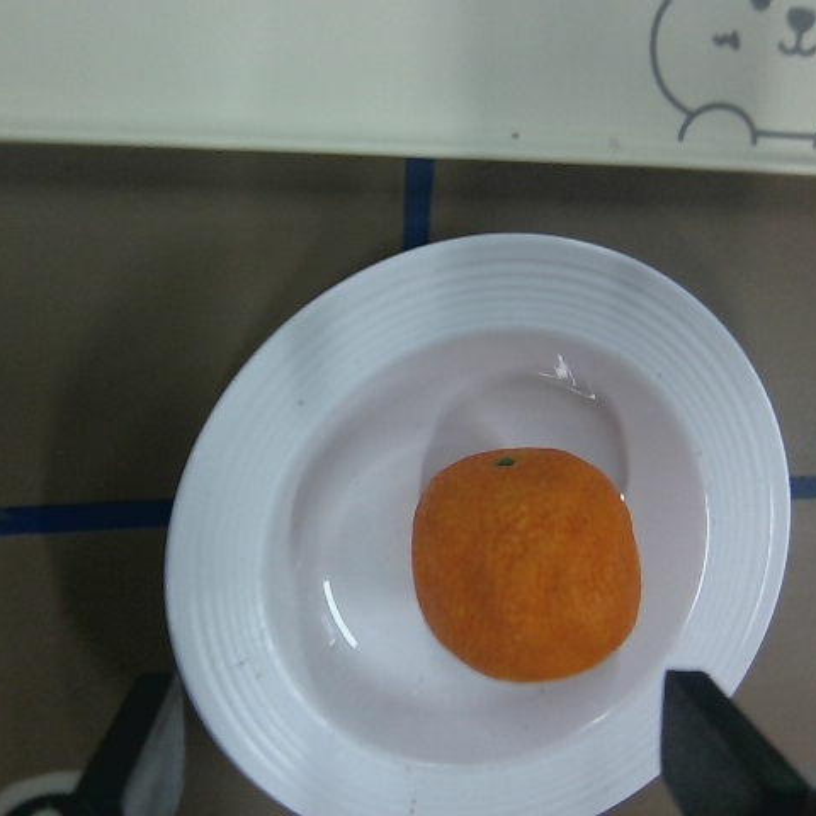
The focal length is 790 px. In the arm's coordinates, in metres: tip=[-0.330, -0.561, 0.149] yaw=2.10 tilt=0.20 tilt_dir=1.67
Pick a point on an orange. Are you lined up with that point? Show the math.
Orange: pixel (524, 539)
Spot straight below the gripper: (324, 503)
Gap right in the picture ≈ 0.057 m
Gap up in the picture ≈ -0.001 m
Picture right, in the arm's axes = (cos(yaw), sin(yaw)) = (cos(2.10), sin(2.10)) = (-0.505, 0.863)
Picture up, in the arm's axes = (-sin(yaw), cos(yaw)) = (-0.863, -0.505)
Move = gap right × picture right + gap up × picture up = 0.057 × (-0.505, 0.863) + (-0.001) × (-0.863, -0.505) = (-0.028, 0.050) m
New position = tip + move = (-0.330, -0.561) + (-0.028, 0.050) = (-0.358, -0.511) m
Length of the move = √((-0.028)² + 0.050²) = 0.057 m
Lined up (within 0.02 m)? 0.057 ≥ 0.02, so no
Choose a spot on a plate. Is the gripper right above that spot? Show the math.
Plate: pixel (463, 347)
Spot straight below the gripper: (324, 503)
Gap right in the picture ≈ 0.051 m
Gap up in the picture ≈ 0.056 m
Picture right, in the arm's axes = (cos(yaw), sin(yaw)) = (cos(2.10), sin(2.10)) = (-0.505, 0.863)
Picture up, in the arm's axes = (-sin(yaw), cos(yaw)) = (-0.863, -0.505)
Move = gap right × picture right + gap up × picture up = 0.051 × (-0.505, 0.863) + 0.056 × (-0.863, -0.505) = (-0.074, 0.016) m
New position = tip + move = (-0.330, -0.561) + (-0.074, 0.016) = (-0.404, -0.545) m
Length of the move = √((-0.074)² + 0.016²) = 0.076 m
Lined up (within 0.02 m)? 0.076 ≥ 0.02, so no
